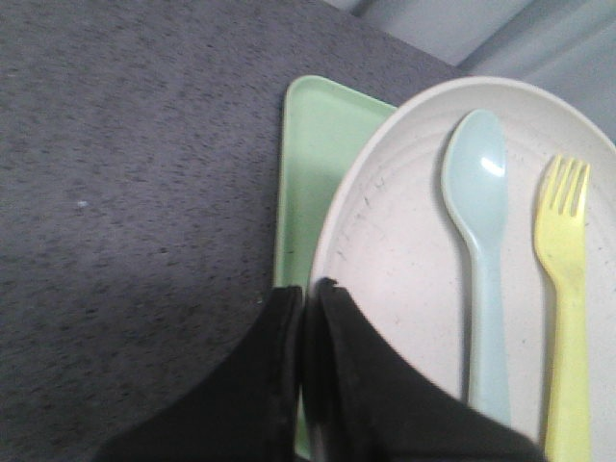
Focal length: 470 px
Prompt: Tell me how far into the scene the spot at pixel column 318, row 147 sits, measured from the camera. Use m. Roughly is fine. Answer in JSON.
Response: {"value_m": 0.36}

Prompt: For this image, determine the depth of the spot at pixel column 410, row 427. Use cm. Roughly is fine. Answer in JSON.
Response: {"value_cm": 6}

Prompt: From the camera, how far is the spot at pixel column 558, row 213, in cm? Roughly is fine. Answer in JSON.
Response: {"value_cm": 21}

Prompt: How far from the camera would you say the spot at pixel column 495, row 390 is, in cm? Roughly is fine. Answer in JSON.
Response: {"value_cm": 18}

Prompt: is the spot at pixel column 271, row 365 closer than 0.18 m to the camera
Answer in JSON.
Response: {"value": true}

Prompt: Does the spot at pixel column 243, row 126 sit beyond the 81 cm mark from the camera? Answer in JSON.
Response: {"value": false}

